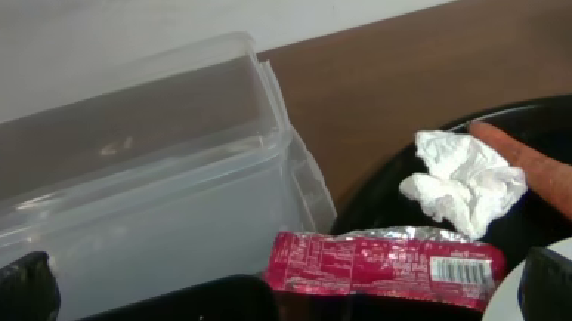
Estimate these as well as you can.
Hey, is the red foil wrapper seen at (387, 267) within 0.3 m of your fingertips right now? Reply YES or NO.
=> YES
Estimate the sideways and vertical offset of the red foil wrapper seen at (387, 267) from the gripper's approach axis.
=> right 0.054 m, then down 0.125 m
